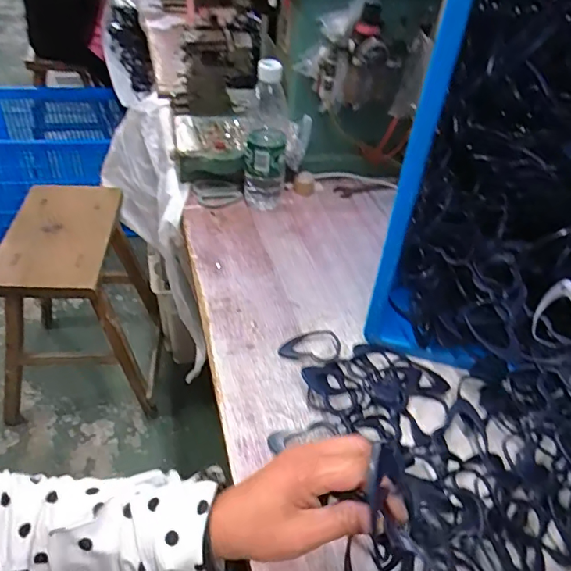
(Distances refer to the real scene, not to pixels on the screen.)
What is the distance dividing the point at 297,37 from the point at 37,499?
759 millimetres

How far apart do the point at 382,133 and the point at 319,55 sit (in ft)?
0.567

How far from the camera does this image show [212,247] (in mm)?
766

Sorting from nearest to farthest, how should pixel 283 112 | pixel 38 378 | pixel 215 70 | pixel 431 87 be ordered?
1. pixel 431 87
2. pixel 283 112
3. pixel 215 70
4. pixel 38 378

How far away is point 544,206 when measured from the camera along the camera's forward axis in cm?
55.0

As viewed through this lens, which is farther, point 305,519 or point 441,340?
point 441,340

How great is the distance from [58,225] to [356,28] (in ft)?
2.518

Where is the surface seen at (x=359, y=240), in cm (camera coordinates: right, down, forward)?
(11.9, -7.1, 81.3)

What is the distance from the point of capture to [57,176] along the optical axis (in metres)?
1.795

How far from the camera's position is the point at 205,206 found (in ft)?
2.823

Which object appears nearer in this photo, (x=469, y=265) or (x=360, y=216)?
(x=469, y=265)

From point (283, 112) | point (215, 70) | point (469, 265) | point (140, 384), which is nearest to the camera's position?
point (469, 265)

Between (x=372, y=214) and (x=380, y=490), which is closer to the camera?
(x=380, y=490)

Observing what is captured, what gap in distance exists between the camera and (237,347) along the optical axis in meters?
0.618

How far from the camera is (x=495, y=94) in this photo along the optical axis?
1.975 feet

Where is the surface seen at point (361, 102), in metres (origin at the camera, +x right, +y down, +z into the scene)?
(0.128, -0.308, 0.864)

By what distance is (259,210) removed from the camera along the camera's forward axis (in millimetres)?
861

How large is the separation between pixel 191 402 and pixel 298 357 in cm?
86.2

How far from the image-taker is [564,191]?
21.13 inches

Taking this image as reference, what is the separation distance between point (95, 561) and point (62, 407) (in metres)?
1.170

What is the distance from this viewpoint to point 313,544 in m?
0.304

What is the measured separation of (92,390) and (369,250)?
1.033m

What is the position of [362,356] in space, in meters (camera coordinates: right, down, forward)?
(0.092, 0.086, 0.606)
